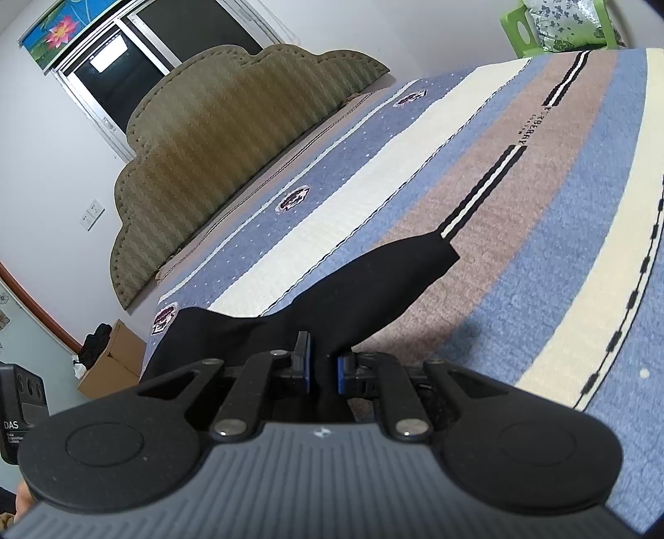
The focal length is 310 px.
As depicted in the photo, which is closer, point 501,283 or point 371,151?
point 501,283

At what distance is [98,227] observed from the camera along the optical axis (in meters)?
1.479

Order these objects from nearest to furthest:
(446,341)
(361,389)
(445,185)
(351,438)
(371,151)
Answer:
1. (351,438)
2. (361,389)
3. (446,341)
4. (445,185)
5. (371,151)

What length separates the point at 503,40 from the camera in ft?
3.630

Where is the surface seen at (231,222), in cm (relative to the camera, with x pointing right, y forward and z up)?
(-37.0, 126.9, 17.3)

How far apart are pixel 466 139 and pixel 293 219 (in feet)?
1.571

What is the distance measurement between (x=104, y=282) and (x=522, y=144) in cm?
204.4

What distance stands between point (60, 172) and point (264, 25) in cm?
153.8

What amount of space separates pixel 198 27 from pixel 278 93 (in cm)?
71.8

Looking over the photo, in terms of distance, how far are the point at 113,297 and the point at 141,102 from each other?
116.9 centimetres

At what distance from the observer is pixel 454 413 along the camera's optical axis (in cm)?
6.0

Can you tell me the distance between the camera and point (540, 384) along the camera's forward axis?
19.0cm

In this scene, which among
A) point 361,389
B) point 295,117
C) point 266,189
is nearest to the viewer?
point 361,389

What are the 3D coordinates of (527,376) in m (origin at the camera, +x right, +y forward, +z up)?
(0.171, 0.202, -0.094)

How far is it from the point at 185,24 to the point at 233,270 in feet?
5.518

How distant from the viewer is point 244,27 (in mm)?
1477

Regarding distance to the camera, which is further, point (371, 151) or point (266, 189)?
point (266, 189)

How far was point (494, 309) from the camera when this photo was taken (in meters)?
0.279

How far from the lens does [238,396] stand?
0.068 metres

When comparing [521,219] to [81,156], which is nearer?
[521,219]

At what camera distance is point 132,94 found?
1.389 meters

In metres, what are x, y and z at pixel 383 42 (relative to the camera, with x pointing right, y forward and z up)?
(0.457, 1.777, 1.581)

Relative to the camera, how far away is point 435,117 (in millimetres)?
725
